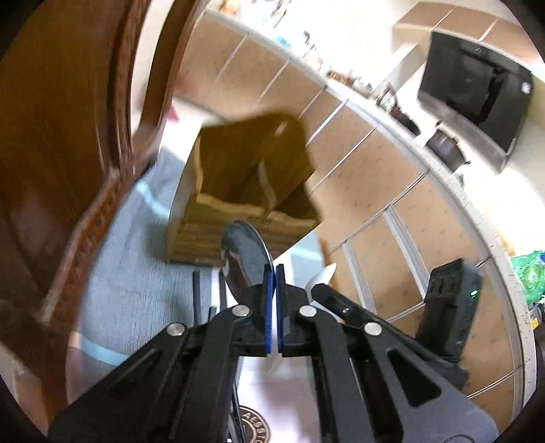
Q: Can you tell how far the surface at (401,254) is from the camera in cm? Just the number.
A: 64.7
Q: What's the camera's distance to the surface at (265,343) in cm? Just the number.
A: 6.6
Q: Estimate the distance from the camera to the surface at (335,146). Measure in cm. Just the number.
A: 114.0
Q: Identify the one closer to the camera: the surface at (134,228) or the surface at (408,299).
A: surface at (134,228)
Q: Are the camera and the surface at (151,126) less than 40 cm apart?
A: Yes.
Q: The surface at (265,343) from the surface at (154,123), distance in cm? Just the number.
A: 26.1
